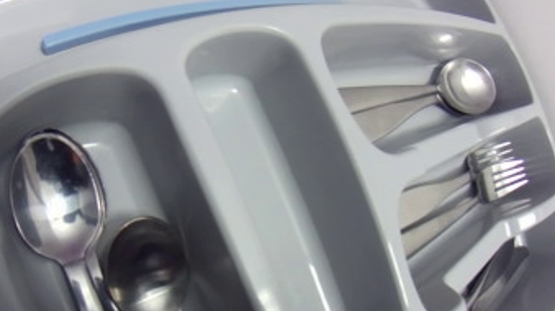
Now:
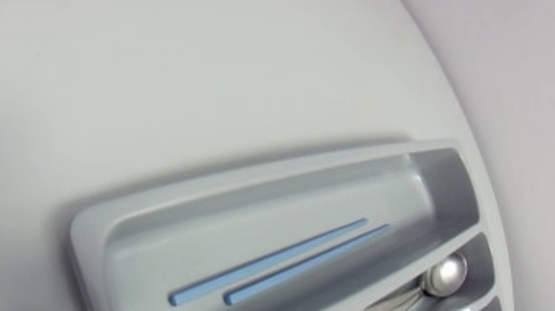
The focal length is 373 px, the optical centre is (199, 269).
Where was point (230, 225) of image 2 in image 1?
out of view
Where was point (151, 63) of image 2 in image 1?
out of view
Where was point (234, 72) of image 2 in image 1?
out of view
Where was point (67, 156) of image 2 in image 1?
out of view
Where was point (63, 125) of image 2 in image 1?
out of view
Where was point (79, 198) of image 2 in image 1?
out of view
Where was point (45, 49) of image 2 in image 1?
out of view
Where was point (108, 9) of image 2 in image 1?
out of view
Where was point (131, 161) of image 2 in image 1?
out of view
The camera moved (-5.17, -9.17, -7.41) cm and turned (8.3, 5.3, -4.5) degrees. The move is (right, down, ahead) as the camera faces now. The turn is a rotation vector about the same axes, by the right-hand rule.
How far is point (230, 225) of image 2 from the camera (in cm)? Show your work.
Same point in image 1: out of view, so can't triangulate
Depth by eye ≈ 22.3 cm
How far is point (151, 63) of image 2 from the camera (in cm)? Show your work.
Same point in image 1: out of view, so can't triangulate
Depth by eye ≈ 22.0 cm
